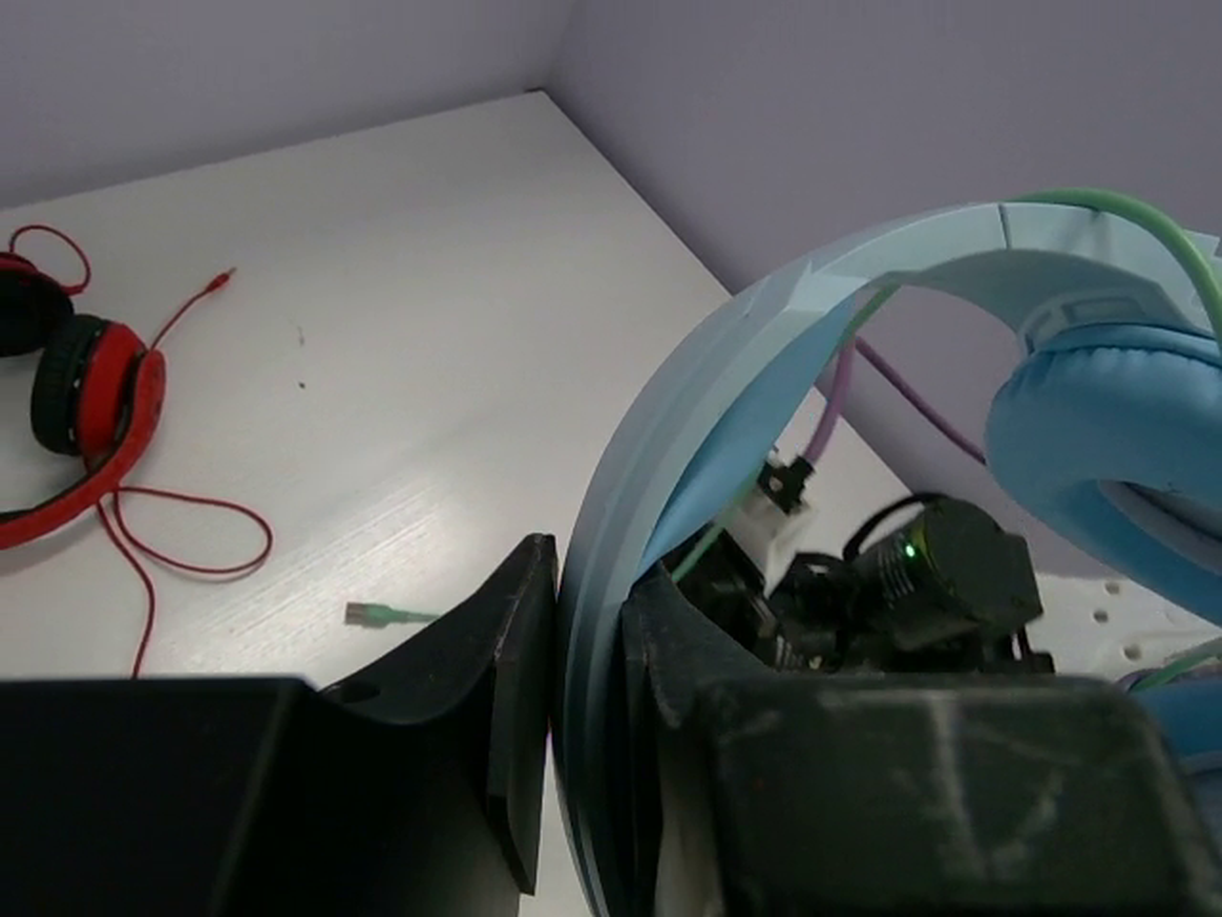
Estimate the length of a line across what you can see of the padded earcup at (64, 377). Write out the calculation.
True size ≈ 8.3 cm
Endpoints: (49, 449), (79, 315)
Size in pixels = √((79 - 49)² + (449 - 315)²) = 137 px
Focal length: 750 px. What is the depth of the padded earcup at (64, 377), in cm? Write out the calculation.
Distance from the camera = focal length × true size / size in pixels = 750 × 8.3 / 137 = 45.4 cm
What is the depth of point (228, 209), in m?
0.63
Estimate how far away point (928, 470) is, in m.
0.83
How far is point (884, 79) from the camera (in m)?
0.67
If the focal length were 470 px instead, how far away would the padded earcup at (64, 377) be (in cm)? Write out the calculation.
Distance from the camera = focal length × true size / size in pixels = 470 × 8.3 / 137 = 28.5 cm
